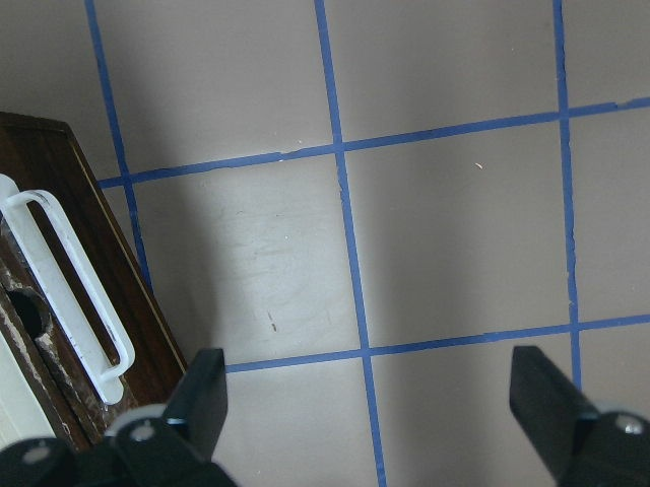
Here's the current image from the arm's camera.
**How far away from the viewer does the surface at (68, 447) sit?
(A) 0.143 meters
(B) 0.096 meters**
(B)

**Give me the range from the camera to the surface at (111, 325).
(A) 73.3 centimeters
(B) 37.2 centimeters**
(B)

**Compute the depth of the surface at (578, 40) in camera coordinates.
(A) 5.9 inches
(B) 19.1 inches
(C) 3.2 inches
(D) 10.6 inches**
(B)

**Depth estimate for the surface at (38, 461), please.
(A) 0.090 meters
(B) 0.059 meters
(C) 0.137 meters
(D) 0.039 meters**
(A)

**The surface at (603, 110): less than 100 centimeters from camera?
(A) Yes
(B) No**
(A)

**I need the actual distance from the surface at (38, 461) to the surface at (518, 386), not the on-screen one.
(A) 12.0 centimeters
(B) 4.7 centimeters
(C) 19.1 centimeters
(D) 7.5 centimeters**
(A)

